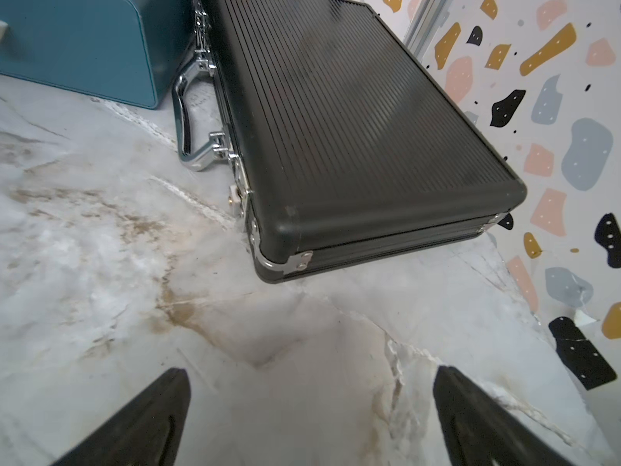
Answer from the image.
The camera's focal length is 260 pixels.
Prompt: Need depth of pixel column 275, row 402 from the camera. [centimeters] Round it.
Response: 14

Prompt: How far is pixel column 415, row 214 from where the picture was taken (centimeters)? Round it.
Response: 15

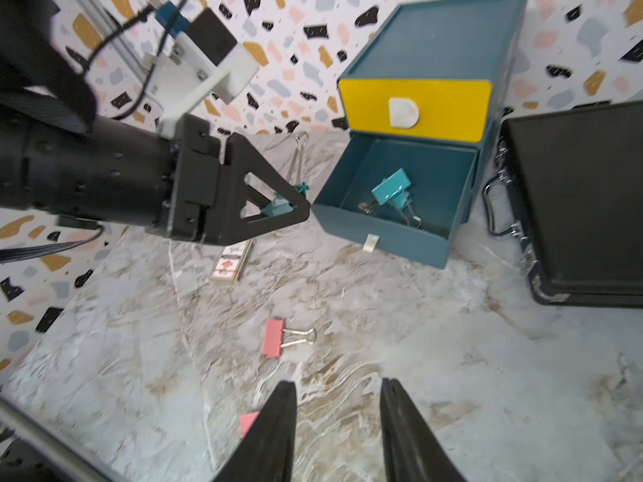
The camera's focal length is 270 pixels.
Prompt: Need depth of pixel column 412, row 320 from the camera. [centimeters] Round it.
Response: 37

Prompt: How far is pixel column 623, row 426 from where the picture was taken (centimeters)? Round it.
Response: 25

